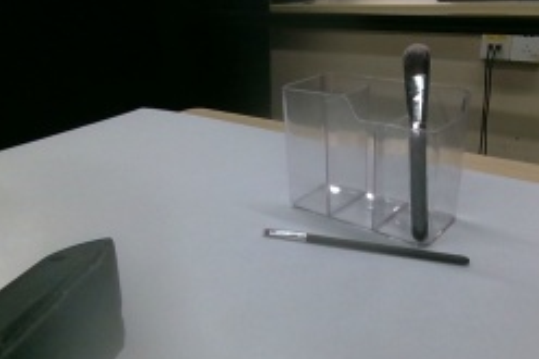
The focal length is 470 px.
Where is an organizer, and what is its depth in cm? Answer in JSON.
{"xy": [346, 120], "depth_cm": 32.7}
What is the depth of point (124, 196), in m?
0.43
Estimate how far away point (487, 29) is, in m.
1.05
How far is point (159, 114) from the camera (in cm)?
68.5
